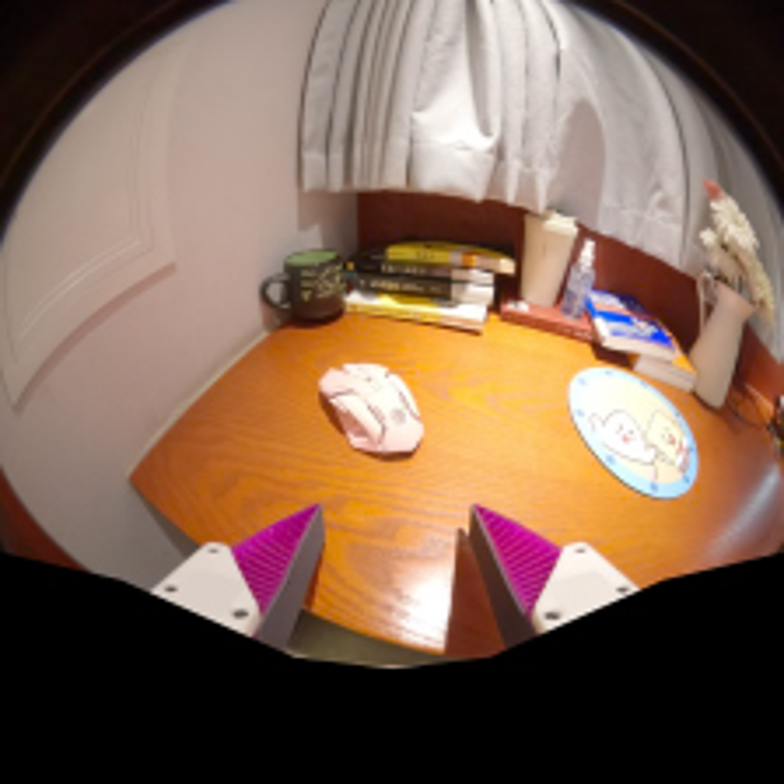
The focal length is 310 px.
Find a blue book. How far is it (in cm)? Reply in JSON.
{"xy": [621, 323], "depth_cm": 37.3}
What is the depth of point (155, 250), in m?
0.20
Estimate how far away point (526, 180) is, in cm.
30.4
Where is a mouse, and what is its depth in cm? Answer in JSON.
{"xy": [376, 411], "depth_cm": 25.1}
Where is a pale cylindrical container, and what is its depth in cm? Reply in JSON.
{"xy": [547, 239], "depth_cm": 37.4}
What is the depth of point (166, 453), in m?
0.25
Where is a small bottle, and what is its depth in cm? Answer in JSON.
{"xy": [582, 278], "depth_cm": 37.5}
